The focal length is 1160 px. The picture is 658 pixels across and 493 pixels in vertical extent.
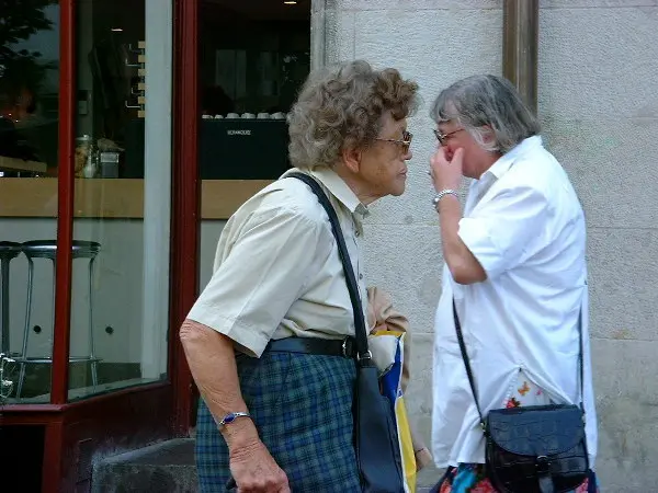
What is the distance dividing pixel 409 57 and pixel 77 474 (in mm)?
2528

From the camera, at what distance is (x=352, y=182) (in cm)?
301

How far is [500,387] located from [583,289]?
357mm

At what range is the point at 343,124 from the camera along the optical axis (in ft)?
9.62

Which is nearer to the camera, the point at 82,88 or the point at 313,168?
the point at 313,168

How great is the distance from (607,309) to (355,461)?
300 cm

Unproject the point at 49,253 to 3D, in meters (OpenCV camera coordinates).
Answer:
(-1.35, 0.03, 5.58)

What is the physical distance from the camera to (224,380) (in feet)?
8.66

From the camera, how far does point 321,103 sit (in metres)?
2.95

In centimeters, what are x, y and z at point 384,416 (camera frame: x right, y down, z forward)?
(14, 42, 285)

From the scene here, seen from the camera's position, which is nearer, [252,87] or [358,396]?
[358,396]

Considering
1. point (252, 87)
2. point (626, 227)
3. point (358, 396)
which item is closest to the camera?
point (358, 396)

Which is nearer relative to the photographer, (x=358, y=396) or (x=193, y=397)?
(x=358, y=396)

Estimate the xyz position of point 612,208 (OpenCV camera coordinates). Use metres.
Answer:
(1.35, -0.18, 5.50)

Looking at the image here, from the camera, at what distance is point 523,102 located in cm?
316

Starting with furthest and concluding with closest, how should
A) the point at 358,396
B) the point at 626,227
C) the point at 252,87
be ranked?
1. the point at 252,87
2. the point at 626,227
3. the point at 358,396

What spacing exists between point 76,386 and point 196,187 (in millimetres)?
1298

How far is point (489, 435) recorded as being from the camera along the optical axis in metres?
2.88

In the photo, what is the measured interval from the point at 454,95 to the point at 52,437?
9.62 ft

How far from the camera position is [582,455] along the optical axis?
9.63 feet

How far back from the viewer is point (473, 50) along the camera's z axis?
219 inches

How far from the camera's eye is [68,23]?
542cm

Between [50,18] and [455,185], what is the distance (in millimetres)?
3217
